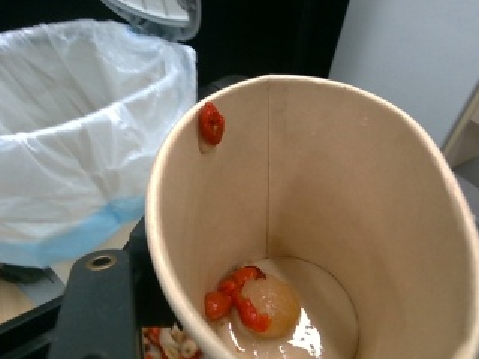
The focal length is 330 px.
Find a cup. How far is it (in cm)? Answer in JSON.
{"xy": [318, 202], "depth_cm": 14.0}
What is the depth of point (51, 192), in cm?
24.0
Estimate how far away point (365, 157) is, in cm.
10.5
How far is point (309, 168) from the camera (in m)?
0.131
